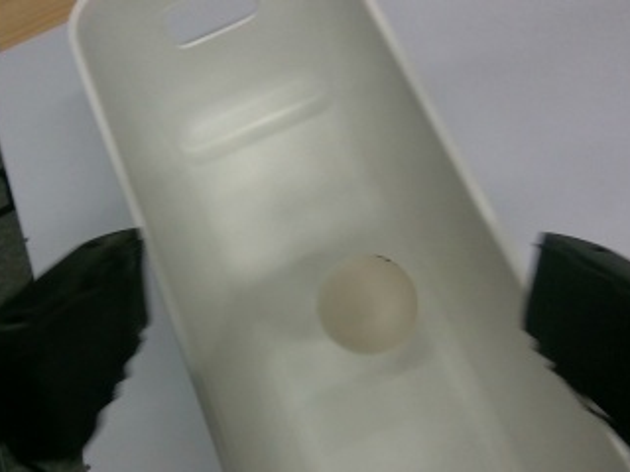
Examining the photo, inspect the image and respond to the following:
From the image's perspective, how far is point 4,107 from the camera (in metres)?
0.25

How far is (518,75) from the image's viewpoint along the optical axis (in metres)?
0.23

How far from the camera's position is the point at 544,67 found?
0.23 metres

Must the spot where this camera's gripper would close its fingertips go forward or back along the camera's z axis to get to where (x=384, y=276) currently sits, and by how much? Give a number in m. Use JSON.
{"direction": "forward", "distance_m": 0.093}

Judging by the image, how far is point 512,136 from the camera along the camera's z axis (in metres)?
0.22

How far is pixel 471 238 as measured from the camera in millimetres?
137

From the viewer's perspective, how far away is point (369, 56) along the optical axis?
0.515ft

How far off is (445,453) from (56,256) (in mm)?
222

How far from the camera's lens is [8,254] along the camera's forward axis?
1001 millimetres

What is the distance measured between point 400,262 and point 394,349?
41mm

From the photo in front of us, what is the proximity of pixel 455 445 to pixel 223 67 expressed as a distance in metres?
0.20

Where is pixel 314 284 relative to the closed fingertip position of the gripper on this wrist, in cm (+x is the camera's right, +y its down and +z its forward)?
(-0.6, 1.6, 9.8)

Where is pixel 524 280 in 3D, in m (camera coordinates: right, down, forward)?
(0.053, 0.011, 0.110)

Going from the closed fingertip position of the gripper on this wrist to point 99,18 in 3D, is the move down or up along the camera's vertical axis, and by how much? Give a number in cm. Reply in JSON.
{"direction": "up", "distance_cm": 8.6}

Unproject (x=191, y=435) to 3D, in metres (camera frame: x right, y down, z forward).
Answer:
(-0.060, 0.097, 0.205)

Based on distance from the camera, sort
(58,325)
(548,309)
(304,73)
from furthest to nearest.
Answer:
(304,73), (548,309), (58,325)

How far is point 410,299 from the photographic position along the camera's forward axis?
0.667 ft

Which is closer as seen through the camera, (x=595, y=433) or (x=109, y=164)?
(x=595, y=433)

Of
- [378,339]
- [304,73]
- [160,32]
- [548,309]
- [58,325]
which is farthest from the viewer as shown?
[304,73]

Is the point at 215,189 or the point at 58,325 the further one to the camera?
the point at 215,189

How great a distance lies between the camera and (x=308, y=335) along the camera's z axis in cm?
20.7

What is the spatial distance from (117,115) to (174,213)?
0.06m

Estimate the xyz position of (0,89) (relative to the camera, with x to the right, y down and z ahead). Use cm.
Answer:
(-19.4, -9.1, 25.4)

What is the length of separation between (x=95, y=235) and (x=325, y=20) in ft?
0.53

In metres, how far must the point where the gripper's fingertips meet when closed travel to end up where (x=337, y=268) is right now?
0.10

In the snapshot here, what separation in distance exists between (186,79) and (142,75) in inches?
0.88

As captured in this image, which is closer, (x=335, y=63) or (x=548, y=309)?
(x=548, y=309)
